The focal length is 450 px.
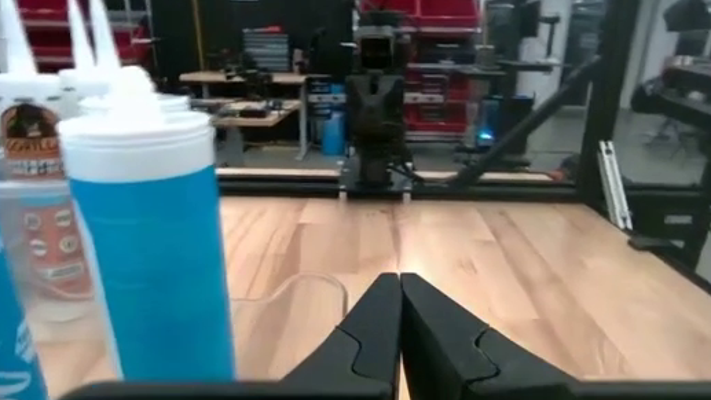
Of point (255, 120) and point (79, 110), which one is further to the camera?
point (255, 120)

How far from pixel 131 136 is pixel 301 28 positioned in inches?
208.65

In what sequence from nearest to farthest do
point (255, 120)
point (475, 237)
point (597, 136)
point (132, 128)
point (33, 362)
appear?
point (132, 128) < point (33, 362) < point (475, 237) < point (597, 136) < point (255, 120)

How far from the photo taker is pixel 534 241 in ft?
1.981

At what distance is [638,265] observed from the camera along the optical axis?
0.540 metres

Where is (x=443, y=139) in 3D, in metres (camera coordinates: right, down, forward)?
(0.993, -0.679, 5.052)

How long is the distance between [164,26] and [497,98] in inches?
146.70

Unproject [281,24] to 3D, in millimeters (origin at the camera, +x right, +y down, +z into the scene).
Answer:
(-829, -1962, 5050)

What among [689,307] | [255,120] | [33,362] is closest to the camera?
[33,362]

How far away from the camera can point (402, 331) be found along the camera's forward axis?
0.081 m

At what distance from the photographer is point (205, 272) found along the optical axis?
0.165m

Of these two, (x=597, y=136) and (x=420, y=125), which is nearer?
(x=597, y=136)

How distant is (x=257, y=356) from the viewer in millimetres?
369

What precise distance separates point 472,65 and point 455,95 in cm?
35.2

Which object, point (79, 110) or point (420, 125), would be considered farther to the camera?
point (420, 125)

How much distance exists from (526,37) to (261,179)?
4.545 meters

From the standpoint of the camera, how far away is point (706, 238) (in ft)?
2.504

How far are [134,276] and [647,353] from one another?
16.17 inches

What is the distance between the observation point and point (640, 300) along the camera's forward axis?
0.461m

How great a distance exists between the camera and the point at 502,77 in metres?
4.550

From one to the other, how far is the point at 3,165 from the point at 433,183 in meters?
0.604

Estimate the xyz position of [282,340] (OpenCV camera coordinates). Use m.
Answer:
(-0.065, 0.125, 0.390)

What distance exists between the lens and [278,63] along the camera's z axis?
5103 millimetres
